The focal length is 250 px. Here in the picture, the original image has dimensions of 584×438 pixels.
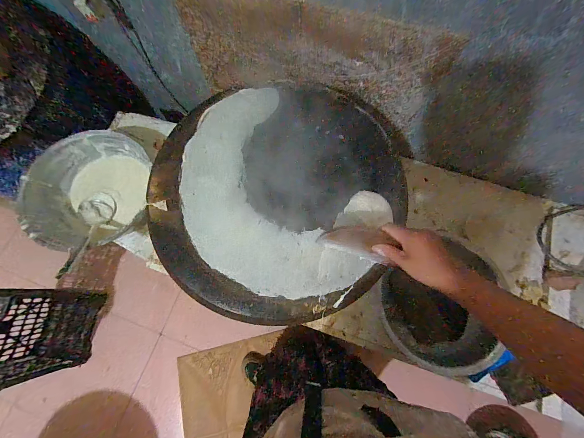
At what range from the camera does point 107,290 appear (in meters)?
1.180

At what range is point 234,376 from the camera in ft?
3.632

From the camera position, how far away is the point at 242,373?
1.115m

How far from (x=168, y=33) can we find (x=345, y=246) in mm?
874

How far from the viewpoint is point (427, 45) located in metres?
0.507

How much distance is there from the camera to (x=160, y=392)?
1094 mm

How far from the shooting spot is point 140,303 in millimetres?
1185

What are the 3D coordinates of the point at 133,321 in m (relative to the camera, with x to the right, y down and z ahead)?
(-0.734, 0.475, 1.152)

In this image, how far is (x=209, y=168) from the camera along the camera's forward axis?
0.519m

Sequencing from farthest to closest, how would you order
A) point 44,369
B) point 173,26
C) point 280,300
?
point 44,369, point 173,26, point 280,300

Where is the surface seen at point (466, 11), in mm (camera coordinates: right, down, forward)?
(317, -376, 453)

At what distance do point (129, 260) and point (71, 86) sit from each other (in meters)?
0.785

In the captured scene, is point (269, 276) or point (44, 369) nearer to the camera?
point (269, 276)

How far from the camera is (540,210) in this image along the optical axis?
0.712 m

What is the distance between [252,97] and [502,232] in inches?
31.23

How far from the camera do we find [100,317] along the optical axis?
1128 millimetres

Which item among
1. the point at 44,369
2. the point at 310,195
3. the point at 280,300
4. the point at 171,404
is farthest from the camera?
the point at 171,404

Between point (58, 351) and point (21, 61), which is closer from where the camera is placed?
point (21, 61)

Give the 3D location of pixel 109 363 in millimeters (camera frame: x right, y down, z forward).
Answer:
(-796, 629, 1085)

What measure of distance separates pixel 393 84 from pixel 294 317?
57.9 cm

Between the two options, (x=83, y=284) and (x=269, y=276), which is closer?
(x=269, y=276)

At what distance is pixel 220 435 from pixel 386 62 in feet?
4.613

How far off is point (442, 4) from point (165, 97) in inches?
35.50
